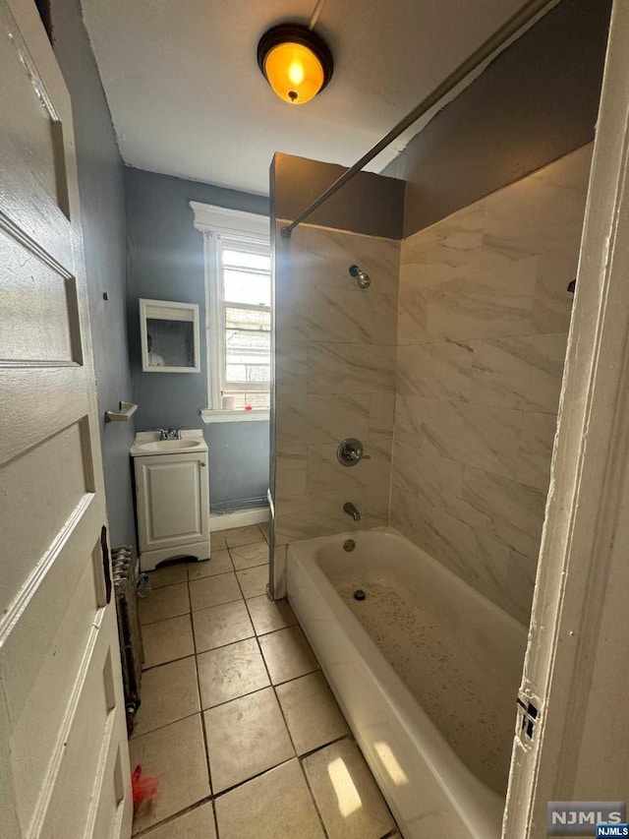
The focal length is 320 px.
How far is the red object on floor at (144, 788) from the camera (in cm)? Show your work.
Edges: (139, 765), (141, 809)
True size ≈ 14.5 cm
Apparent size = √((141 - 139)² + (809 - 765)²) = 44 px
Depth = focal length · true size / apparent size = 320 · 14.5 / 44 = 105.5 cm
